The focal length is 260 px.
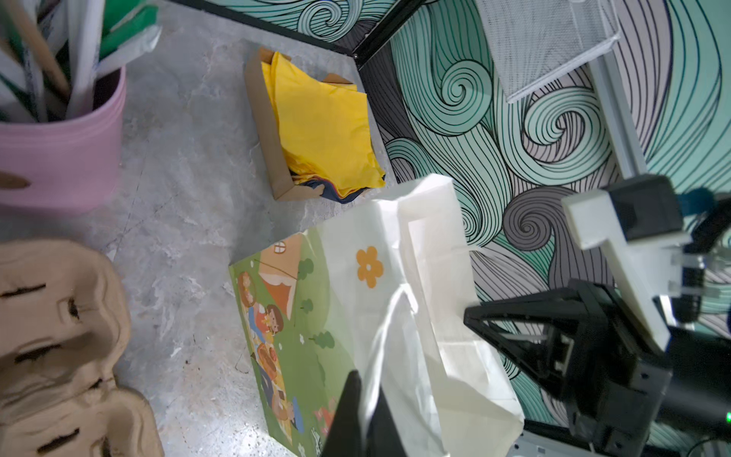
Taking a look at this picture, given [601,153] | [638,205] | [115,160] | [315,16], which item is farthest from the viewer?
[315,16]

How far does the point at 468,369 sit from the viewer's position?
0.228 m

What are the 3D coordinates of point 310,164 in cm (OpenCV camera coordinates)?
(-7.3, -9.7, 37.6)

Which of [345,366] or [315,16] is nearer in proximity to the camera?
[345,366]

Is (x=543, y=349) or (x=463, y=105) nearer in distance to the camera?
(x=543, y=349)

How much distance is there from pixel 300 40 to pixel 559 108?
548 millimetres

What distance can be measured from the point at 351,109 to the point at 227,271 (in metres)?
0.364

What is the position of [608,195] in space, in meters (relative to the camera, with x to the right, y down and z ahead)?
(0.147, -0.022, 0.151)

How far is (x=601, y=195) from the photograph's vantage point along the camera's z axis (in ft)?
0.501

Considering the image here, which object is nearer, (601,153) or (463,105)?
(601,153)

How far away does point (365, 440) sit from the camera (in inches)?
2.56

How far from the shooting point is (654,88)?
410 millimetres

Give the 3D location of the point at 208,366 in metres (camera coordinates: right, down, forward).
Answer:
(-0.175, 0.142, 0.295)

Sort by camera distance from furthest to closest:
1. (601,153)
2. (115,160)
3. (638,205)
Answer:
(601,153) → (115,160) → (638,205)

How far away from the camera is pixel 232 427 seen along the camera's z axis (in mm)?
298

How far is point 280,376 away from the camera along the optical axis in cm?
26.8

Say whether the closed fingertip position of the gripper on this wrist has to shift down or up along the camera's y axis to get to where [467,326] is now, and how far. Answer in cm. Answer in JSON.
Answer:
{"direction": "down", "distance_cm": 2.2}

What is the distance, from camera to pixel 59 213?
234 mm

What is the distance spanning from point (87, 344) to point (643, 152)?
2.546 ft

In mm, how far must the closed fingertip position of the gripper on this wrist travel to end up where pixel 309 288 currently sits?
124

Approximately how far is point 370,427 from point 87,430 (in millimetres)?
283

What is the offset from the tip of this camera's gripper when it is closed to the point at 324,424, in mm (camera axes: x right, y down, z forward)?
(-30, 100, 124)

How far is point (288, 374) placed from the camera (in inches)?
9.93

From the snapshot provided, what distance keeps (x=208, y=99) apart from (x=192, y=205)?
0.153m

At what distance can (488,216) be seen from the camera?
0.623 meters

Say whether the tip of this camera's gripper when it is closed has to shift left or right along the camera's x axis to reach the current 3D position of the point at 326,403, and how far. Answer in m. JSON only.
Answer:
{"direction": "left", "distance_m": 0.027}

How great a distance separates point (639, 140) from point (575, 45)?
7.14 inches
